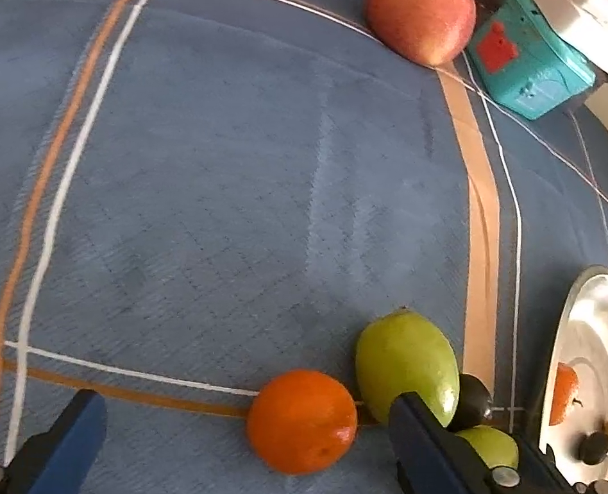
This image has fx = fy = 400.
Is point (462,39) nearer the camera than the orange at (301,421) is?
no
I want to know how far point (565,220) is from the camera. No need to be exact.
268 mm
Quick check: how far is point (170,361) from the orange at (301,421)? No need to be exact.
50 mm
